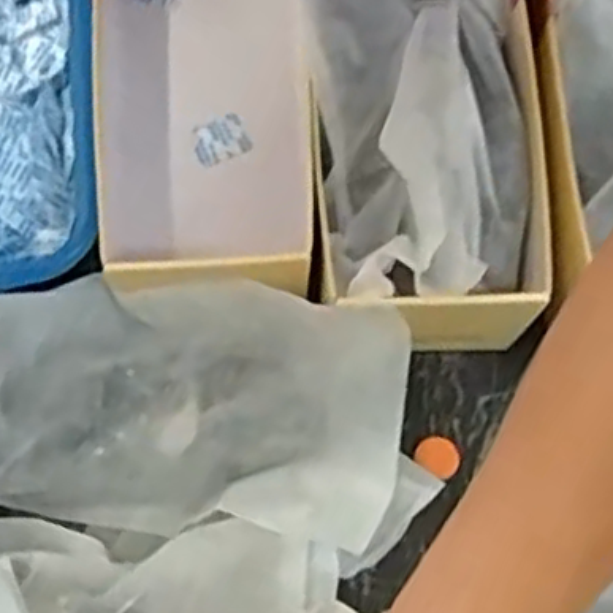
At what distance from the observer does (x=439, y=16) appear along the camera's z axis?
583 millimetres

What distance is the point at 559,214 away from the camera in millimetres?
561

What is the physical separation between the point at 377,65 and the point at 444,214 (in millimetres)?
105

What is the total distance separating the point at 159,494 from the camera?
536 millimetres

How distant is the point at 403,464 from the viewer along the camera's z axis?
1.851ft

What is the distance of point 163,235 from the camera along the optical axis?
25.24 inches

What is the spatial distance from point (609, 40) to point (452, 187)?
14.6 centimetres

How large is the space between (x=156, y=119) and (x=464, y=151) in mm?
228

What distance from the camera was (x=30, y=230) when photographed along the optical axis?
1.942ft

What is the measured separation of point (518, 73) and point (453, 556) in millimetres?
316

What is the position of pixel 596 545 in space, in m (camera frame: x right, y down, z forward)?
(0.105, 0.087, 0.356)

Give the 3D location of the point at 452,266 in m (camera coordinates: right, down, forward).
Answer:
(0.078, -0.021, 0.535)

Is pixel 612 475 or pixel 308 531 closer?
pixel 612 475

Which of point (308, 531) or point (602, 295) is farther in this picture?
point (308, 531)

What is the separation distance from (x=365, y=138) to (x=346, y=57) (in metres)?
0.047

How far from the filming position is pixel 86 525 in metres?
0.577

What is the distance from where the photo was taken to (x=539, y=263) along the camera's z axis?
554 mm

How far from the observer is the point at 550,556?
0.361m

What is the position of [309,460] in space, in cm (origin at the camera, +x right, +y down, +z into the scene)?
(0.1, 8.8, 55.0)

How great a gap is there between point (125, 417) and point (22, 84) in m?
0.248
